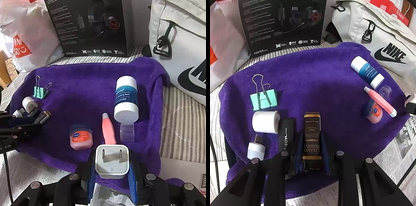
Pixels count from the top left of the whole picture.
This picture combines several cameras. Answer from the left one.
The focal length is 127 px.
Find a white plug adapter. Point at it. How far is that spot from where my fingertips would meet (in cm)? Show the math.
Where the fingertips would meet: pixel (113, 155), depth ≈ 12.9 cm
White plug adapter: pixel (111, 161), depth ≈ 10.1 cm
Ahead = object depth - fingertip depth = 10.1 - 12.9 = -2.8 cm
Right of the fingertips ≈ -0.2 cm
Down from the fingertips ≈ -0.3 cm
Total distance = √(ahead² + right² + down²) = √((-2.8)² + (-0.2)² + (-0.3)²) = 2.8 cm
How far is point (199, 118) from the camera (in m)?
0.187
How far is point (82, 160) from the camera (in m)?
0.175
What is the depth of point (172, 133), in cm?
18.3
